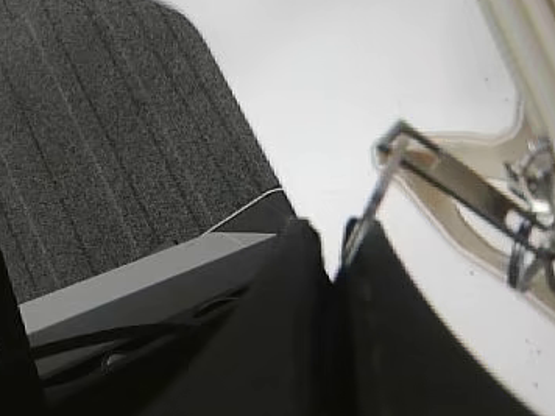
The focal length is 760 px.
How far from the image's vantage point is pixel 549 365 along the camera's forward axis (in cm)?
21.8

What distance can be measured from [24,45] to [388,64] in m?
1.07

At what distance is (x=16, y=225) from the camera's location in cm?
118.9

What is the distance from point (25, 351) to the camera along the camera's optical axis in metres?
0.44

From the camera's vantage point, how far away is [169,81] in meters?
1.10

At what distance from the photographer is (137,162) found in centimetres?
111.8

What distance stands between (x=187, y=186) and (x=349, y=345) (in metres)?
1.00

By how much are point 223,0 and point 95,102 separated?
913mm

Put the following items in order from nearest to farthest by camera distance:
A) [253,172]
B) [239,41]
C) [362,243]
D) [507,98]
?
[362,243] → [507,98] → [239,41] → [253,172]

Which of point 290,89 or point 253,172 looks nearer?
point 290,89

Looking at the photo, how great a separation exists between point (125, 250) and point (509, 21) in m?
1.04

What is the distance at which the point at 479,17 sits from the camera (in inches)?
9.21

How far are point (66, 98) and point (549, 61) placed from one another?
1128 mm

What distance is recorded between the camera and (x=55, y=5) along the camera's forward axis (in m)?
1.19

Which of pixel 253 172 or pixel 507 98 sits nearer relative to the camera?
pixel 507 98

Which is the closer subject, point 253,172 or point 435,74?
point 435,74

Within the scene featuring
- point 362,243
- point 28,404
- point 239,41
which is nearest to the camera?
point 362,243

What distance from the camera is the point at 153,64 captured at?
111.5 centimetres

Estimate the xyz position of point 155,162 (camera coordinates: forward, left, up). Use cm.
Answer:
(110.8, 17.4, 6.5)

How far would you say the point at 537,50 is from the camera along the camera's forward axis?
0.11 m

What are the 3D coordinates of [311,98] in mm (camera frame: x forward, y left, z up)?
(257, -11, 37)

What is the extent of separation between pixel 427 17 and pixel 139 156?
2.988 feet

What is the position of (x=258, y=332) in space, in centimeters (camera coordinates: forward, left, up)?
(8.8, 0.2, -1.4)
